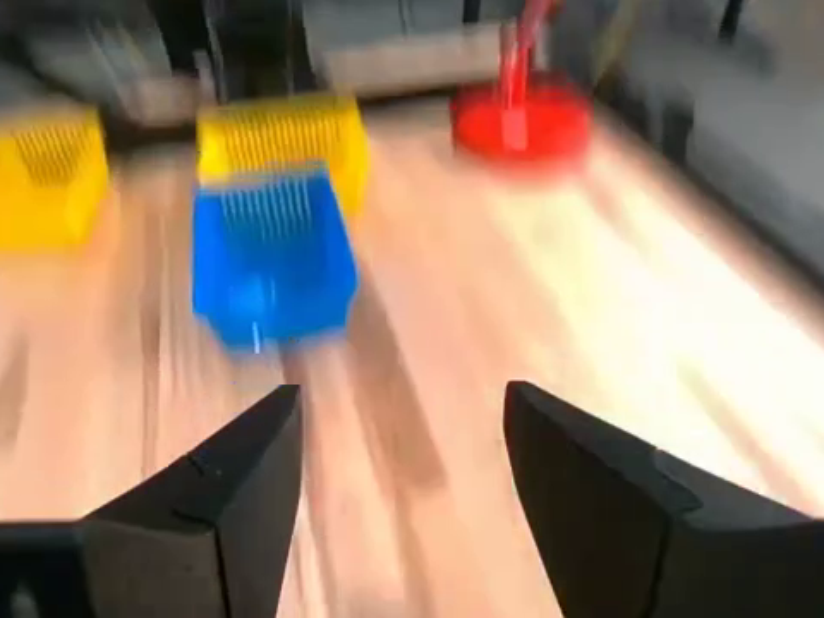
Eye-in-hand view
How far forward must the end effector still travel before its fingertips draw even with the blue basket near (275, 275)? Answer in m.
0.364m
Which way should I jog the tool to line it up with the blue basket, left or right?
left
